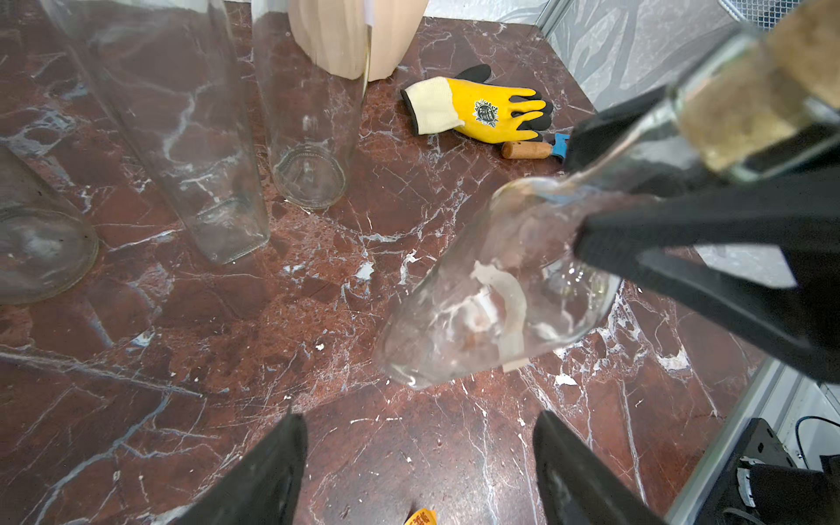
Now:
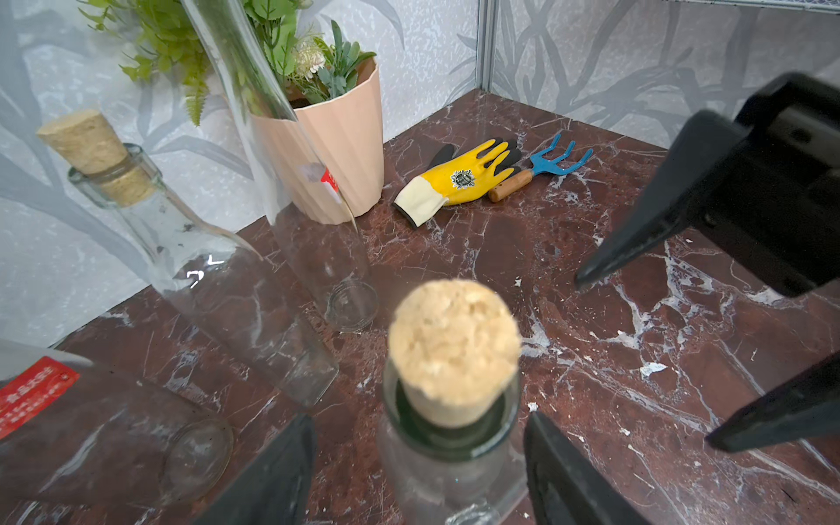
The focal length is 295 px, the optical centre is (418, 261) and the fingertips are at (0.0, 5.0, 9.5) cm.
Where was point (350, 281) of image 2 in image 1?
[321, 149]
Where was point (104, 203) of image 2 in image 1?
out of view
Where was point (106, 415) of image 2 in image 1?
out of view
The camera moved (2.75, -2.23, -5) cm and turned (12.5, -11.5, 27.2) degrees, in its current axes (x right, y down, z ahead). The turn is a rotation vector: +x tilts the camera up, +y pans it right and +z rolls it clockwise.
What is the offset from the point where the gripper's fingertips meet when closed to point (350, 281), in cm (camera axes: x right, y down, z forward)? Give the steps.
In image 1: (321, 149)
Lens distortion: small, but non-square pixels can throw off triangulation
Depth ≈ 30.7 cm
Right of the camera = (x − centre x) × depth / focal length = (350 − 418) × 30.7 / 295 = -7.1 cm
Down from the camera = (y − centre y) × depth / focal length = (281 − 261) × 30.7 / 295 = 2.1 cm
From the fingertips = (right, down, depth) − fingertips = (-7.1, 2.1, 30.7) − (0.0, 5.0, 9.5) = (-7.1, -2.9, 21.2) cm
Between the fingers? no
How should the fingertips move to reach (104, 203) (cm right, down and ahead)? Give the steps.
In image 1: out of view, so can't triangulate
Depth ≈ 13.8 cm
Right of the camera ≈ -14.8 cm
Down from the camera ≈ -2.5 cm
From the fingertips = (right, down, depth) − fingertips = (-14.8, -2.5, 13.8) − (0.0, 5.0, 9.5) = (-14.8, -7.5, 4.3) cm
Between the fingers? no
